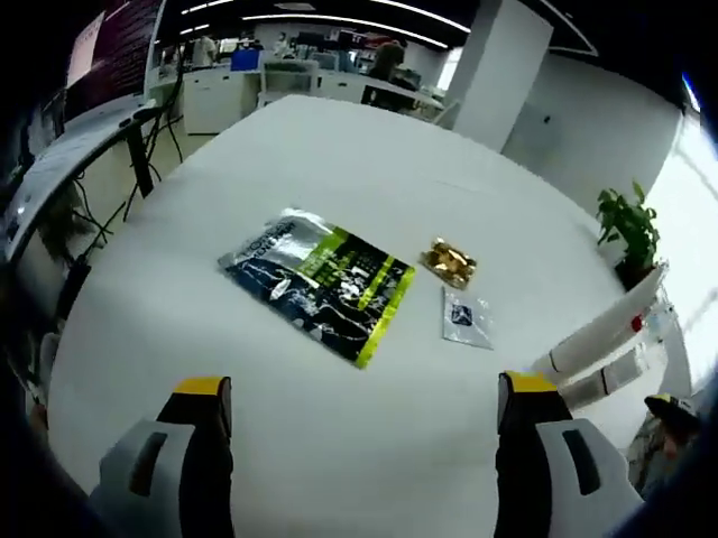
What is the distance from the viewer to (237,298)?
7.01 inches

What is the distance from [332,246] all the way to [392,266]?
0.063 m

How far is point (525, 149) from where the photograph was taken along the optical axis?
243.0 centimetres

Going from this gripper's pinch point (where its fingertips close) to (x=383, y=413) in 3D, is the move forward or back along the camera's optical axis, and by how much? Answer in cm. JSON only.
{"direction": "forward", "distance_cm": 2.4}

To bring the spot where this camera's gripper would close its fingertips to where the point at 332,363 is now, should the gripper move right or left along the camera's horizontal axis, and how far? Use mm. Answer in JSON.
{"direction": "left", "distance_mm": 20}

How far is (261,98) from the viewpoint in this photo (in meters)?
1.345

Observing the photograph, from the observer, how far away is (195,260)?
0.188m

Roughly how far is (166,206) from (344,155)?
31.0 centimetres

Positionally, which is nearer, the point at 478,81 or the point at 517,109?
the point at 478,81

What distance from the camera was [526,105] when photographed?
7.243 feet

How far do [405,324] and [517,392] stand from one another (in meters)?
0.133

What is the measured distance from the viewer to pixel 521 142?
2.491m

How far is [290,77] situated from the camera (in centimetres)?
122.8

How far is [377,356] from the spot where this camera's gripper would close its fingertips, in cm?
5.8

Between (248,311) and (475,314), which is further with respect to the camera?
(475,314)

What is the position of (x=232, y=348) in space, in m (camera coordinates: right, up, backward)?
(-0.098, -0.059, -0.152)

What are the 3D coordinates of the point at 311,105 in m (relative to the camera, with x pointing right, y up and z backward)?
(-0.172, 0.536, -0.635)

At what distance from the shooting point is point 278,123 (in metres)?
0.459

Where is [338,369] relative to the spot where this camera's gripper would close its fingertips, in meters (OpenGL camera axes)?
(-0.016, -0.024, -0.040)

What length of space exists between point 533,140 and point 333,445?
12.035 ft

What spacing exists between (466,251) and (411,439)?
0.238 metres

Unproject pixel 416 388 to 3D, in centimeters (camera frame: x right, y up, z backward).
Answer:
(4.2, -9.4, -16.6)

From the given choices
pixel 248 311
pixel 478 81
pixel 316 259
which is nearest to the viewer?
pixel 248 311

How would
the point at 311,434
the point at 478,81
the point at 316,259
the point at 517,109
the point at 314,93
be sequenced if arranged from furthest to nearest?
the point at 517,109 > the point at 478,81 > the point at 314,93 > the point at 316,259 > the point at 311,434

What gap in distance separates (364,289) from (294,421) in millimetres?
127

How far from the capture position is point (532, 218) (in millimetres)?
467
